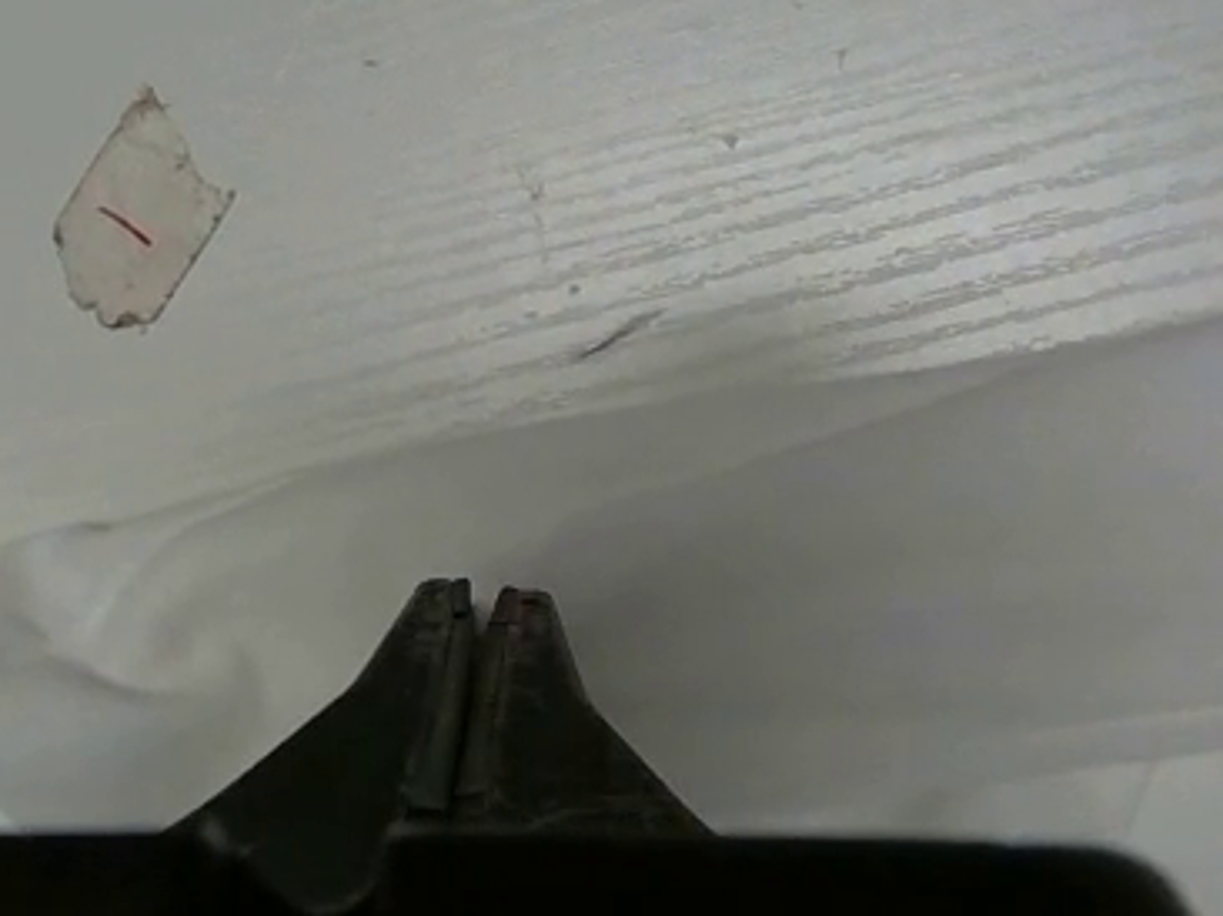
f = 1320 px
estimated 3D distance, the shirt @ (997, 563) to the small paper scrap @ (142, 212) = 5 in
